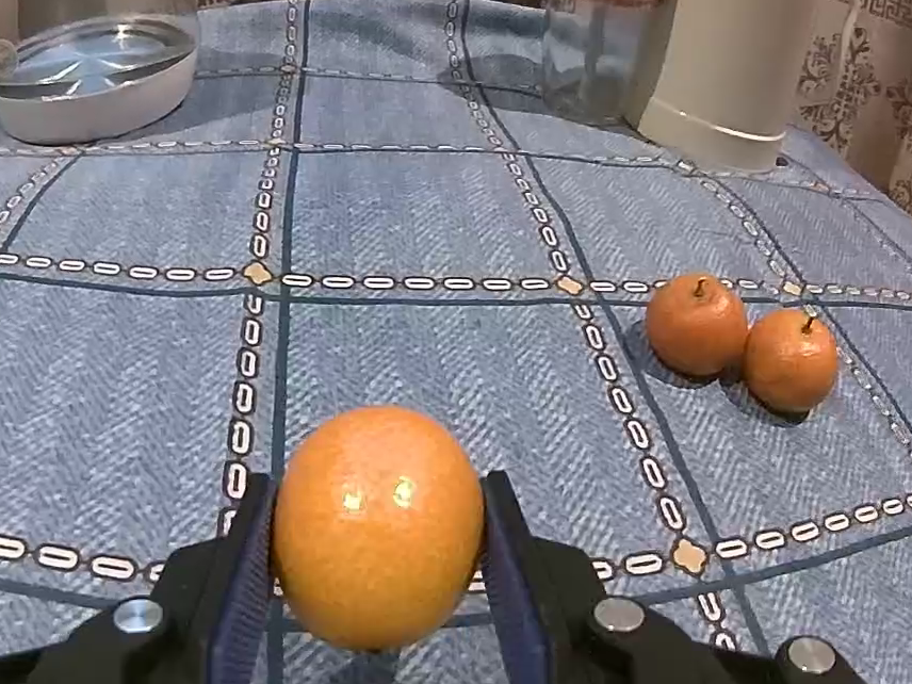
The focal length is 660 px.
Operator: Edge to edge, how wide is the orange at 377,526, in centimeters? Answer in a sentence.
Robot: From the image, the width of the orange at 377,526 is estimated at 3.5 centimeters.
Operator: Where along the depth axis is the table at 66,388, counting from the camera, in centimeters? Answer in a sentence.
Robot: The camera sees the table at 66,388 at a depth of 19.9 centimeters.
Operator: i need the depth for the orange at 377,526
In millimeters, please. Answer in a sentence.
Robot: The orange at 377,526 appears at a camera distance of 97 millimeters.
